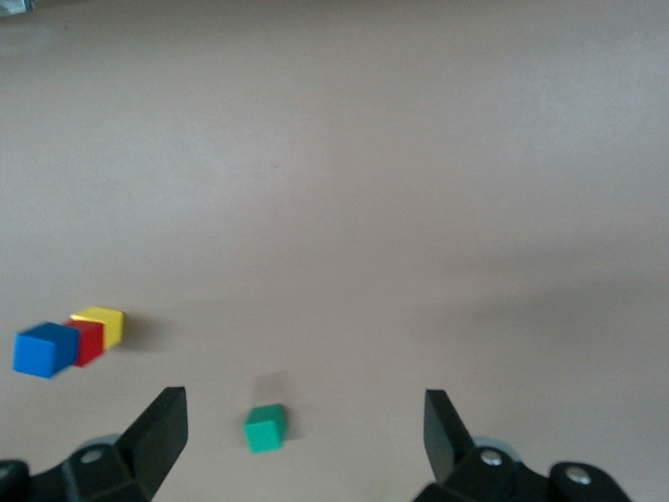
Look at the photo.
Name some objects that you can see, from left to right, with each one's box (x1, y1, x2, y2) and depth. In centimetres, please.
1. blue cube: [14, 322, 79, 379], 49.4 cm
2. red cube: [65, 320, 105, 367], 55.5 cm
3. yellow cube: [70, 306, 124, 350], 60.9 cm
4. green cube: [244, 404, 286, 454], 60.6 cm

